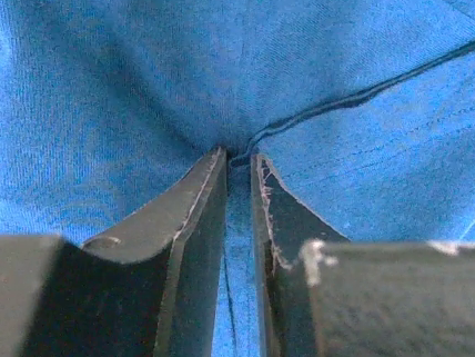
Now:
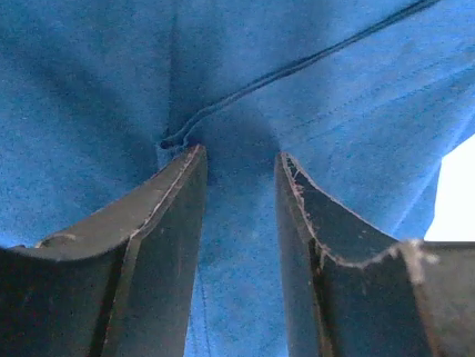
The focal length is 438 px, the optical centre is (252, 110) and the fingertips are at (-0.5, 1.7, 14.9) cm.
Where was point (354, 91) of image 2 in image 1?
[411, 123]
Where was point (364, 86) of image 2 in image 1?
[421, 118]
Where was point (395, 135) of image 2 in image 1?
[448, 167]
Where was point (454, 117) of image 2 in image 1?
out of view
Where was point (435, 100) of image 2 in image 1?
out of view
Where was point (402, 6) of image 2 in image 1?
[463, 42]
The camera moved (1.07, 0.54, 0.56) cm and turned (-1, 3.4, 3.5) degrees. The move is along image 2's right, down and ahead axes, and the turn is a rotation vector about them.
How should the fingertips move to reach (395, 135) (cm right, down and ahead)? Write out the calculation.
In image 1: (448, 167)
Lens distortion: small
Without the rotation = (448, 167) rotated by (1, -3.4, -3.5) degrees = (420, 147)
Disparity in x = 420 - 395 = 25 px
Pixels from centre = 420 - 252 = 168 px
Depth = (focal length · move right - pixels from centre · move ahead) / disparity = (438 · 1.07 - 168 · 0.56) / 25 = (468.66 - 94.08) / 25 = 374.58 / 25 = 15.0 cm
Right of the camera = (x - centre x) · depth / focal length = (395 - 252) · 15.0 / 438 = 4.9 cm
Down from the camera = (y - centre y) · depth / focal length = (135 - 110) · 15.0 / 438 = 0.9 cm
Offset = (right, down, depth) - fingertips = (4.9, 0.9, 15.0) - (-0.5, 1.7, 14.9) = (5.4, -0.8, 0.1) cm
Between the fingers? no
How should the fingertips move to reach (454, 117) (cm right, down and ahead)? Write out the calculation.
In image 1: out of view, so can't triangulate
Depth ≈ 15.4 cm
Right of the camera = (x - centre x) · depth / focal length = (454 - 252) · 15.4 / 438 = 7.1 cm
Down from the camera = (y - centre y) · depth / focal length = (117 - 110) · 15.4 / 438 = 0.2 cm
Offset = (right, down, depth) - fingertips = (7.1, 0.2, 15.4) - (-0.5, 1.7, 14.9) = (7.6, -1.5, 0.5) cm
Between the fingers? no
